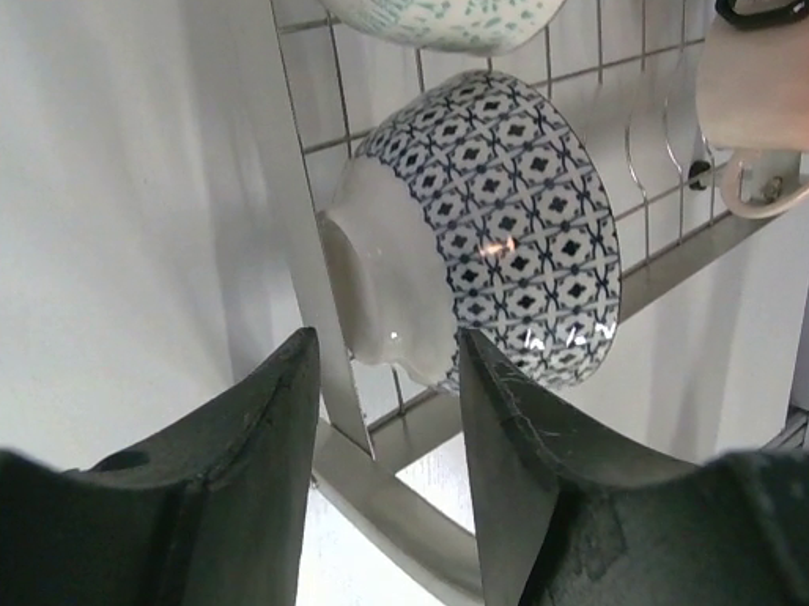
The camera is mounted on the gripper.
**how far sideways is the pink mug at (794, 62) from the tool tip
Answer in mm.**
209 to the right

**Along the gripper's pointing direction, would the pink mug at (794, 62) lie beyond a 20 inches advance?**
no

